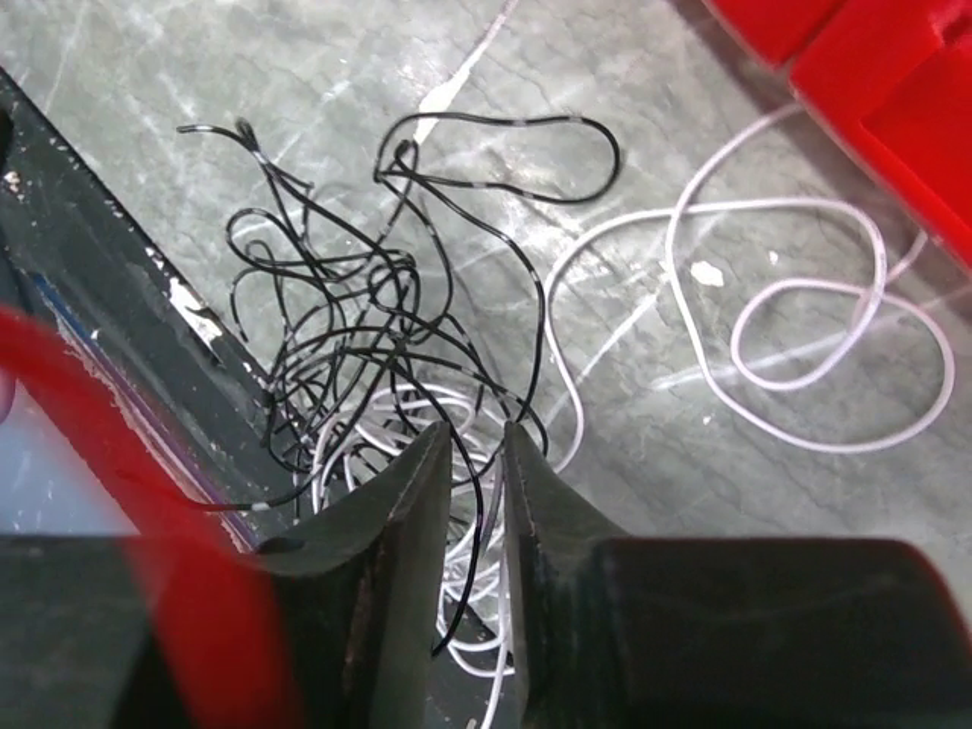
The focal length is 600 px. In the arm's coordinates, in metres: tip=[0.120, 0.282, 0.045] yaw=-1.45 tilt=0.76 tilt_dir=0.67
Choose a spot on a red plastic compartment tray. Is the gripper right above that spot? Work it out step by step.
Red plastic compartment tray: pixel (883, 67)
Going straight down, the gripper lands at: (529, 401)
Offset right in the picture ≈ 0.077 m
Offset up in the picture ≈ 0.075 m
Picture right, in the arm's axes = (cos(yaw), sin(yaw)) = (cos(-1.45), sin(-1.45)) = (0.121, -0.993)
Picture up, in the arm's axes = (-sin(yaw), cos(yaw)) = (0.993, 0.121)
Move = offset right × picture right + offset up × picture up = 0.077 × (0.121, -0.993) + 0.075 × (0.993, 0.121) = (0.084, -0.067) m
Goal = tip + move = (0.120, 0.282) + (0.084, -0.067) = (0.204, 0.215) m
Length of the move = √(0.084² + (-0.067)²) = 0.107 m
Lined up (within 0.02 m)? 0.107 ≥ 0.02, so no
